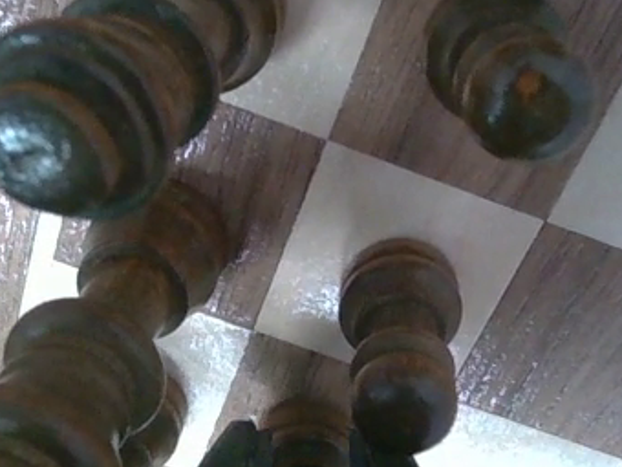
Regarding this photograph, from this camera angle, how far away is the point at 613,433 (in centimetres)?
10.5

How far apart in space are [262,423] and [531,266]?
4.6 centimetres

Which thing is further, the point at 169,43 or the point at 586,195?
the point at 586,195

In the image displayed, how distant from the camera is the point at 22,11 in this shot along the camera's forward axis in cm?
8.5

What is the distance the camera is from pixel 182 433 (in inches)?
4.29

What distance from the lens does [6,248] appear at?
0.329 ft

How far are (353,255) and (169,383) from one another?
3.4cm

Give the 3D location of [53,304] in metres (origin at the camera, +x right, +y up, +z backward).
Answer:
(-0.025, -0.007, -0.068)

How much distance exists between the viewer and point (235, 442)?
8.4 centimetres

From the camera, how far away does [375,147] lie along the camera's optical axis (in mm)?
89

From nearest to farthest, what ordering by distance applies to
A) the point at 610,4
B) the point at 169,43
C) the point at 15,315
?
1. the point at 169,43
2. the point at 610,4
3. the point at 15,315

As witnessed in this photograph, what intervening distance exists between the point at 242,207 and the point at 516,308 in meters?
0.039

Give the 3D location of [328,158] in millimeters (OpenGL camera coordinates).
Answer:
(2, 9, -90)

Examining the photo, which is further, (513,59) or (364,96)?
(364,96)

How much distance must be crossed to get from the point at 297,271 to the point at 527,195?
0.104ft

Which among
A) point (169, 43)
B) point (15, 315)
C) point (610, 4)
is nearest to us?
point (169, 43)

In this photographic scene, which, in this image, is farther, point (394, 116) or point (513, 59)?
point (394, 116)

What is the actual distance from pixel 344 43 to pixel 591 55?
2.8cm

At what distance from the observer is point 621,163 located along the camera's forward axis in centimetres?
8.7

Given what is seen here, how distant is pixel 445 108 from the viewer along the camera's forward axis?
0.086 meters

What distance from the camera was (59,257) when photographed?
0.328ft

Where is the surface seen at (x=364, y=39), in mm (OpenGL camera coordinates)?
(6, 23, -83)
